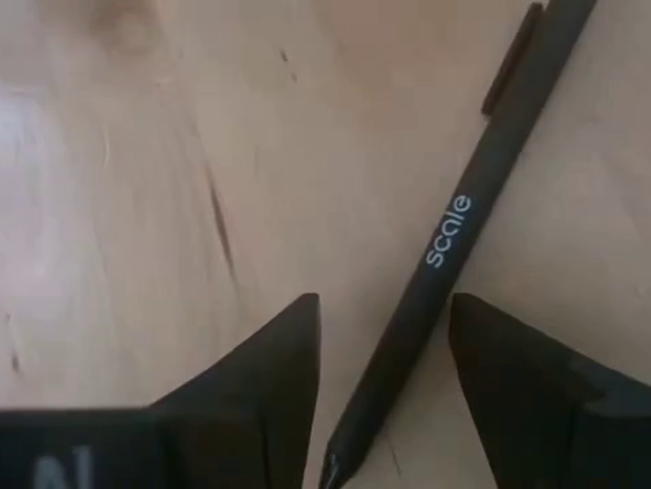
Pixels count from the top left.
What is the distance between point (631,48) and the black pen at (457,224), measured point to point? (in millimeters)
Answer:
About 52 millimeters
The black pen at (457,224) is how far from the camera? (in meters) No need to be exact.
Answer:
About 0.09 meters
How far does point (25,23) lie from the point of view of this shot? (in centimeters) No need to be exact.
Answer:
About 14 centimeters
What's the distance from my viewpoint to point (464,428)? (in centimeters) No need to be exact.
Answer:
About 9 centimeters
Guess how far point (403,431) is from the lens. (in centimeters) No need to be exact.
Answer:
About 10 centimeters
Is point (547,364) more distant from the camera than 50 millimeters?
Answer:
Yep
